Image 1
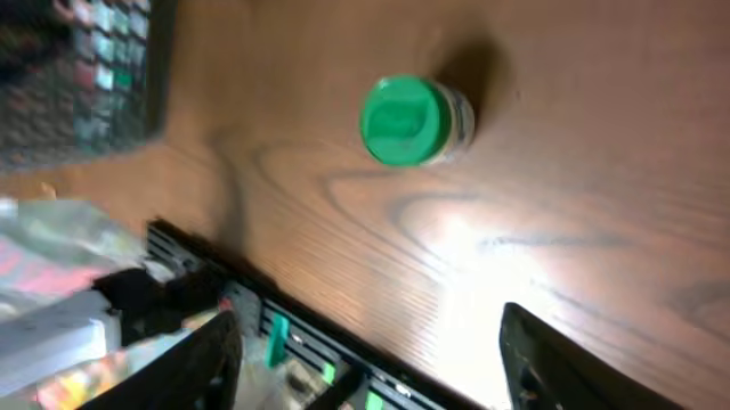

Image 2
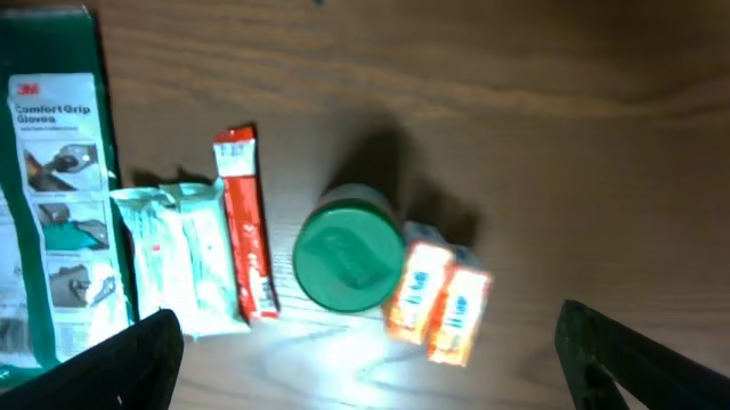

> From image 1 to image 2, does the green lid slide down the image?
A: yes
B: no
A
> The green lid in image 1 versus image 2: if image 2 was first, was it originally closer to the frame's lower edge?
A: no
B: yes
B
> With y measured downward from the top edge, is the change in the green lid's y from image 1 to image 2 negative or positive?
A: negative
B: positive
B
